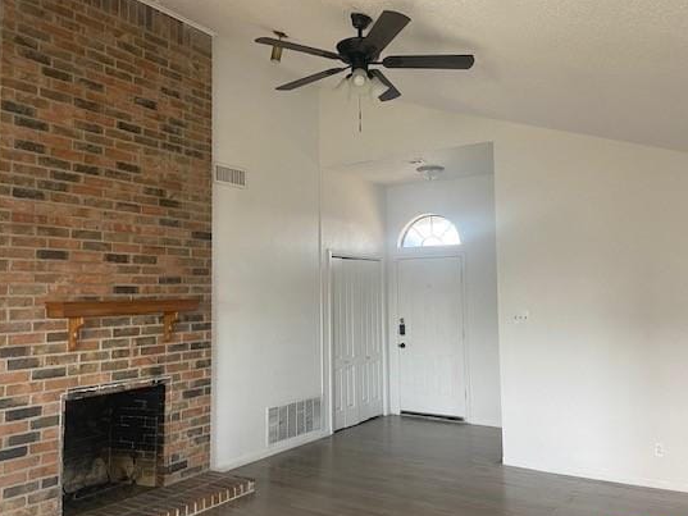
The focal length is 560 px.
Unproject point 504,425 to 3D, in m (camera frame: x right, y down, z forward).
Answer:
(1.39, 1.46, 4.90)

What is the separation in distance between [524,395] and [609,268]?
4.17 ft

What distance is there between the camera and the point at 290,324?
553cm

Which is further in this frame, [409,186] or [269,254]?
[409,186]

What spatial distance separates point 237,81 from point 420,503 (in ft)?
12.6

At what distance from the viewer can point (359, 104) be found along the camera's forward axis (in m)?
5.74

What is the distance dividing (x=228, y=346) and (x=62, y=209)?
1.84 metres

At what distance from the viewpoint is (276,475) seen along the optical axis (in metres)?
4.64

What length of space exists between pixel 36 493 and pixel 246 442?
6.18ft

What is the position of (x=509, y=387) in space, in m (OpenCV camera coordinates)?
(1.43, 1.12, 4.89)

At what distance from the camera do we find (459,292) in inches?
260

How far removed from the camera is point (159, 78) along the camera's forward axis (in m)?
4.35

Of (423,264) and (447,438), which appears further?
(423,264)

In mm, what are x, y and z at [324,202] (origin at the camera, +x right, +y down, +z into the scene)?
(-209, -596, 6114)

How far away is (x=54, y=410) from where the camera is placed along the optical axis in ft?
11.5

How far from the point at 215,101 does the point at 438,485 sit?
3.67 meters

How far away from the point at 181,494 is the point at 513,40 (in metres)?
3.60

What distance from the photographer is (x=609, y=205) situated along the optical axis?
455 centimetres

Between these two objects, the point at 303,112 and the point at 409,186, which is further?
the point at 409,186

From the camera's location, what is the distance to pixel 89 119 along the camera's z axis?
3.83 meters

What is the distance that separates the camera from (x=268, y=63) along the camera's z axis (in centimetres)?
536

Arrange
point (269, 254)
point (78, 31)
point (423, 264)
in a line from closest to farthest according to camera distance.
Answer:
point (78, 31) < point (269, 254) < point (423, 264)

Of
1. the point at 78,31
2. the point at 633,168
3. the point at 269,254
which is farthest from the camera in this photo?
the point at 269,254
